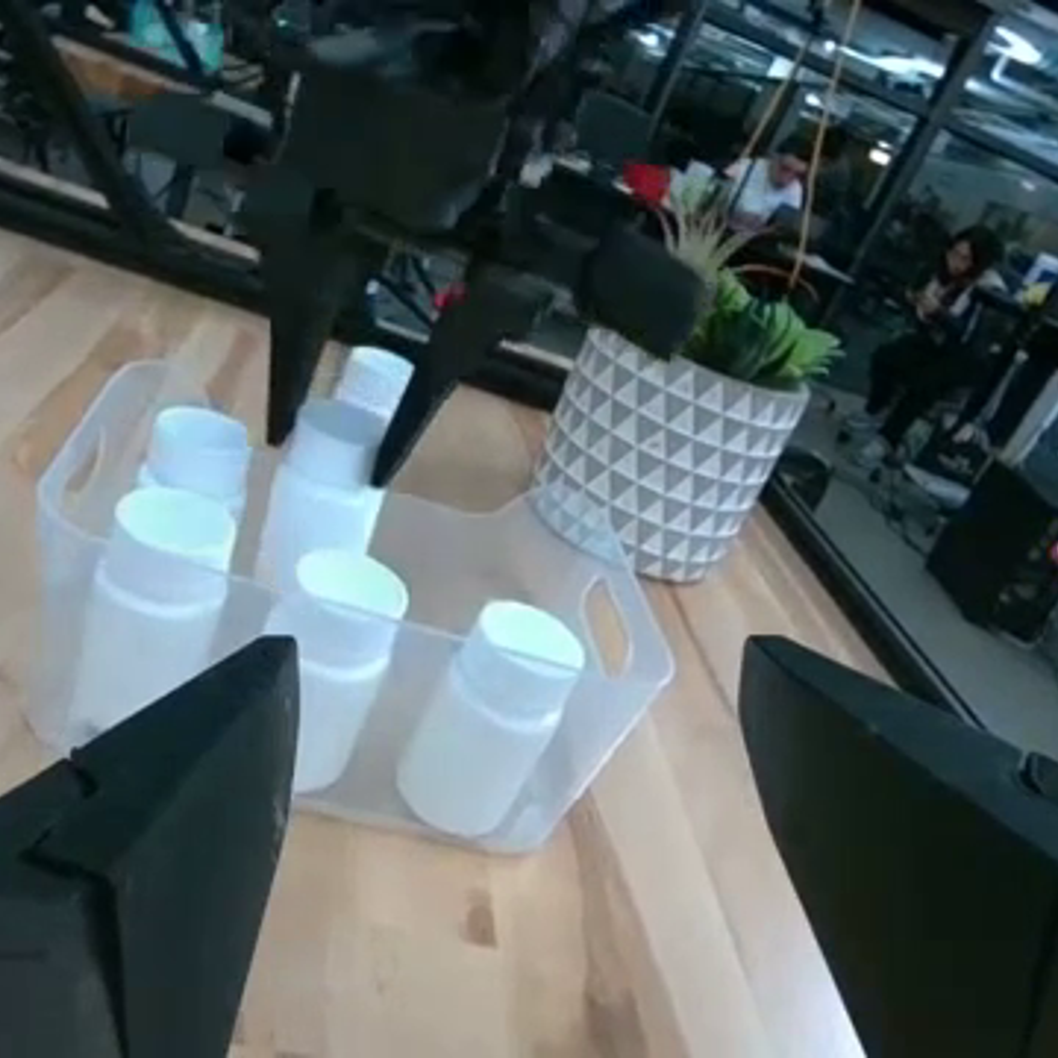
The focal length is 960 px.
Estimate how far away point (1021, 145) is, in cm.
434.4
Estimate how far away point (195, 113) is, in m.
0.300
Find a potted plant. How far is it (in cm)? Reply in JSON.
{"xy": [671, 427], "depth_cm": 51.3}
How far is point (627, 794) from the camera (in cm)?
37.3
